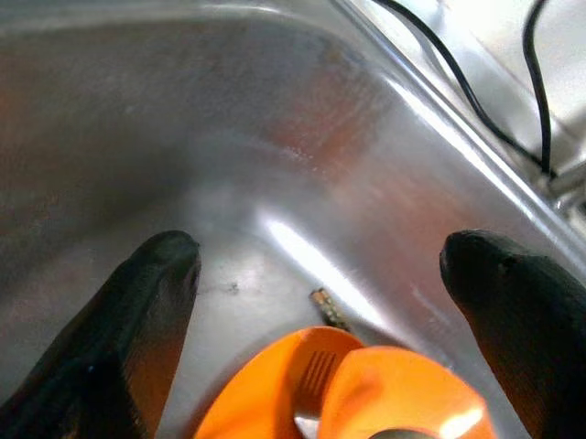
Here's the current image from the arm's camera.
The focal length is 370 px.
distant one of the spot at pixel [124, 278], the spot at pixel [134, 107]: the spot at pixel [134, 107]
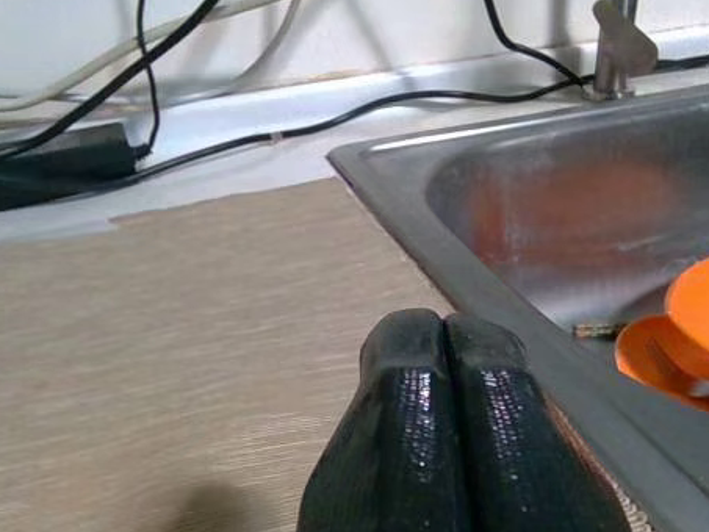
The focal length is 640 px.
distant one of the spot at pixel [625, 69], the spot at pixel [143, 349]: the spot at pixel [625, 69]
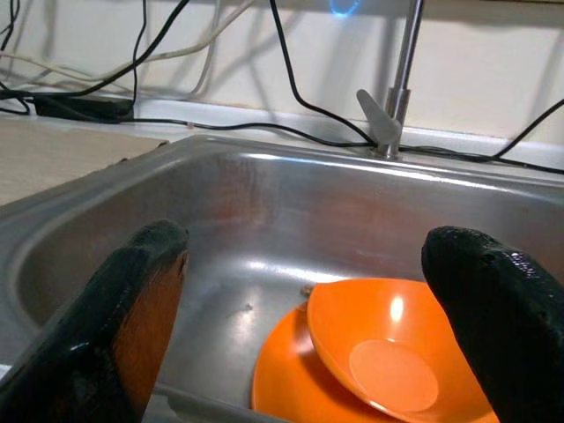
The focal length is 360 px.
distant one of the spot at pixel [190, 45], the spot at pixel [230, 352]: the spot at pixel [190, 45]
